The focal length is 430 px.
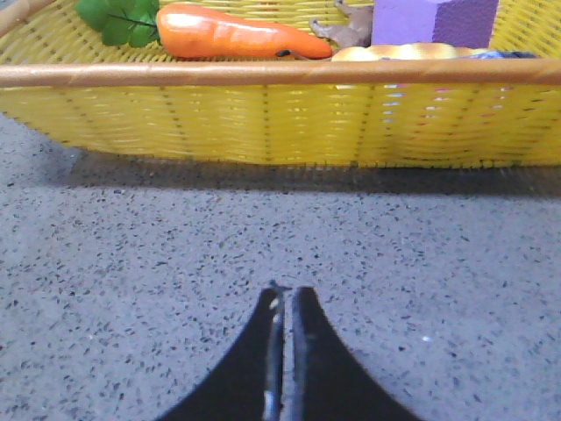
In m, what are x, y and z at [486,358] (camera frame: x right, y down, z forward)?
(0.071, 0.055, 0.152)

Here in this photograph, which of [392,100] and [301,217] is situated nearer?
[392,100]

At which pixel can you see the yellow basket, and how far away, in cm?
(281, 113), 19.6 cm

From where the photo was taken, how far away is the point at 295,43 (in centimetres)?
33.8

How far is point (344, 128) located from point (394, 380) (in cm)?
11.2

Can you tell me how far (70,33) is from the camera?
309 mm

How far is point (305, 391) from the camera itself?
69mm

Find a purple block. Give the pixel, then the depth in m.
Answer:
[434, 18], 0.280 m

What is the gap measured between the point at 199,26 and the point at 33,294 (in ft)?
0.808

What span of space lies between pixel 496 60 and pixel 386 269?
3.73 inches

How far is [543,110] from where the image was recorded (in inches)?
7.38

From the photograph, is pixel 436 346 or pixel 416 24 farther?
pixel 416 24

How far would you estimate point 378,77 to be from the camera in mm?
173

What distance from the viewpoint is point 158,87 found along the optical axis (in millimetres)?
183

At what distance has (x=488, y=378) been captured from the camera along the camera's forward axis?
0.146 meters

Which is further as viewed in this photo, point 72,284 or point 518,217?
point 518,217

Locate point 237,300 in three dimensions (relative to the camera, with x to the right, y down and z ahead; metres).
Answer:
(-0.019, 0.040, 0.171)

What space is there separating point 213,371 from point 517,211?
19.0 centimetres

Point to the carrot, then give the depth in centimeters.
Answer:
(237, 33), 34.2 centimeters

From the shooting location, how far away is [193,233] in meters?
0.202
